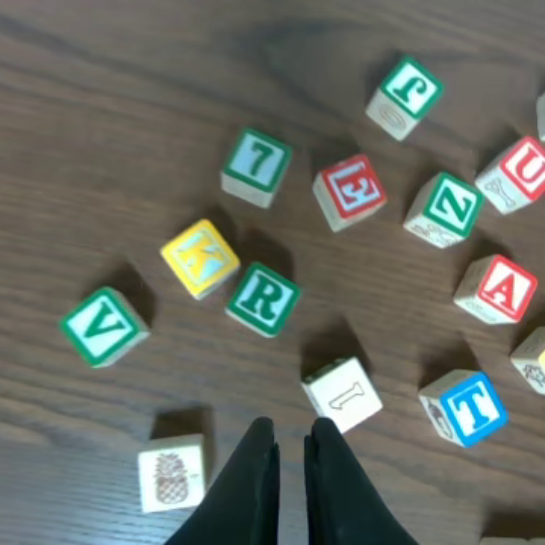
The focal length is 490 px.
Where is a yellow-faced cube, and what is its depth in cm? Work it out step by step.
Position in the image: (202, 259)
Edge pixels: (182, 234), (220, 283)
Apparent size = sqrt((220 - 182)^2 + (283 - 234)^2) = 62 px
Physical size: about 3.2 cm
Depth = focal length * physical size / apparent size = 490 * 3.2 / 62 = 25.3 cm
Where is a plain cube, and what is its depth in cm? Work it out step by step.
Position in the image: (339, 391)
Edge pixels: (327, 367), (358, 422)
Apparent size = sqrt((358 - 327)^2 + (422 - 367)^2) = 63 px
Physical size: about 3.3 cm
Depth = focal length * physical size / apparent size = 490 * 3.3 / 63 = 25.7 cm
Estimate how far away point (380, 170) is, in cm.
30.7
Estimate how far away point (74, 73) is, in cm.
29.2
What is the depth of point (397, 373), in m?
0.291
